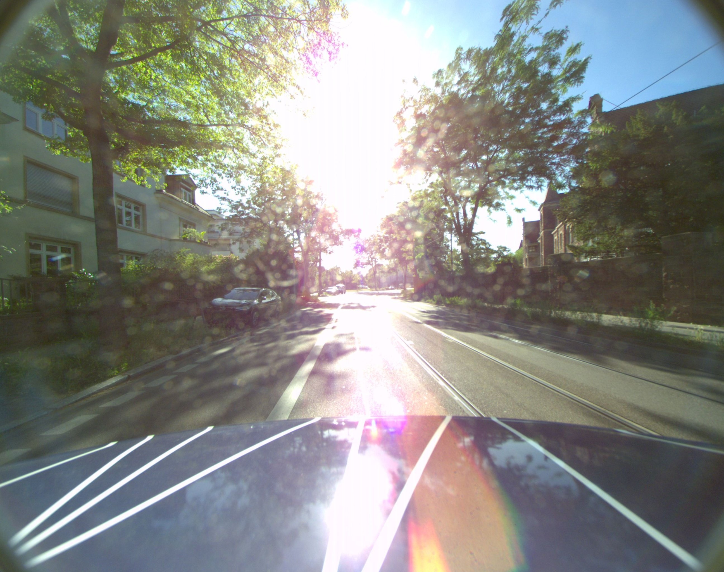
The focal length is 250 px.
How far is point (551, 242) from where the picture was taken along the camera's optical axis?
54899 millimetres

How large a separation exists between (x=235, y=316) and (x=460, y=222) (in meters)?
12.6

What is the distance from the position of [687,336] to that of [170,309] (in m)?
18.0

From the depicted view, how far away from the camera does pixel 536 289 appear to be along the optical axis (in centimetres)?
1434

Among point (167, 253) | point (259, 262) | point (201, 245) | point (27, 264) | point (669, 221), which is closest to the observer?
point (27, 264)

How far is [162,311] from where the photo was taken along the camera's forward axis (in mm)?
11039

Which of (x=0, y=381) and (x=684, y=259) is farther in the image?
(x=684, y=259)

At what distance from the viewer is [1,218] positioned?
31.7 feet

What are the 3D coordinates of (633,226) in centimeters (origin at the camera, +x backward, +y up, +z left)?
(-1376, 339, -1462)

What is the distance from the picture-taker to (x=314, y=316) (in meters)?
14.5

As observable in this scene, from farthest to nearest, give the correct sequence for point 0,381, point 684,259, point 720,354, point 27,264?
point 27,264, point 684,259, point 720,354, point 0,381

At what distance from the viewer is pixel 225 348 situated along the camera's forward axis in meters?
7.44

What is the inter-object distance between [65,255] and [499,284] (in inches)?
957

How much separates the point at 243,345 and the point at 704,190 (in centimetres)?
1851

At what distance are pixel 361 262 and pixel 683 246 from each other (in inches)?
2598

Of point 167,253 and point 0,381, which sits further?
point 167,253

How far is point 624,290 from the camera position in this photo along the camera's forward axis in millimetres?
9662

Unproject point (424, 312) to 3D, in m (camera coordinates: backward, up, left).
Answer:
(-15.34, -1.44, -3.72)

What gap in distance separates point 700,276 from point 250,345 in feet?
44.7

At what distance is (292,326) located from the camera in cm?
1112

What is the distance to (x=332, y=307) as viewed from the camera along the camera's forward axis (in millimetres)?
19633

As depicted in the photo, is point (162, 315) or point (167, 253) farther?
point (167, 253)

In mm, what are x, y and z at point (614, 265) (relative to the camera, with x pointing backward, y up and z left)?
(-10015, 931, -9876)
